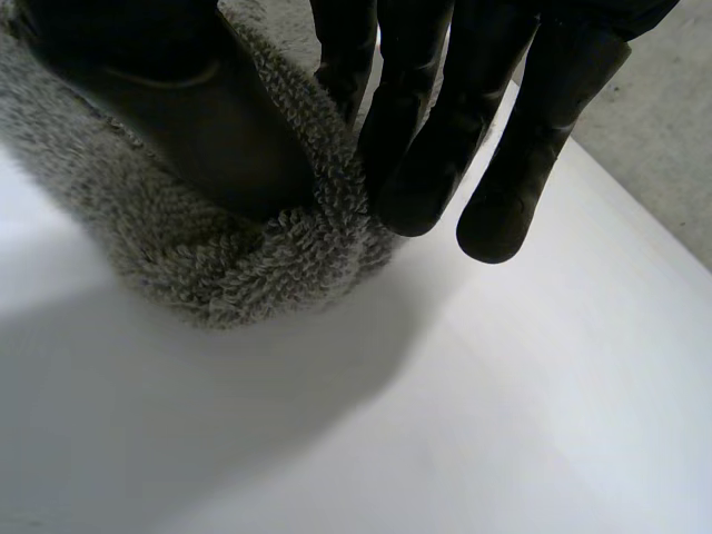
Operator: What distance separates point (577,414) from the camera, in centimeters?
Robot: 18.7 centimeters.
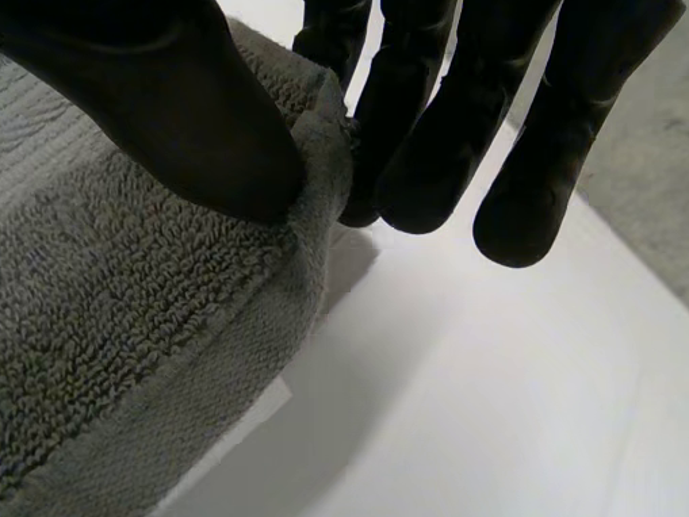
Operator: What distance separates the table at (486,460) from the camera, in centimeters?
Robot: 22.9 centimeters.
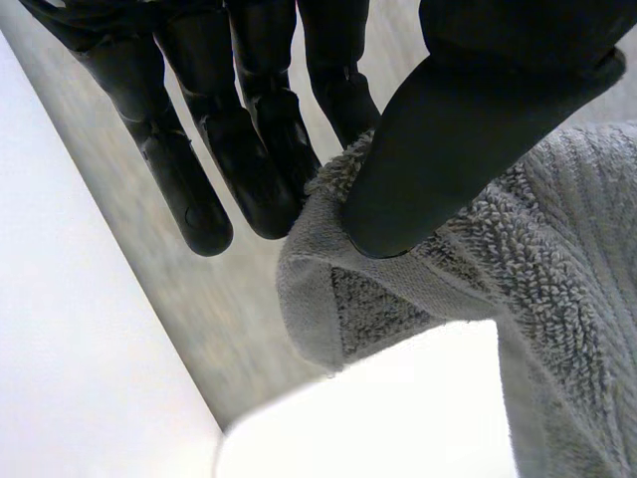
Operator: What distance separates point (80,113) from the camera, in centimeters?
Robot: 63.7 centimeters.
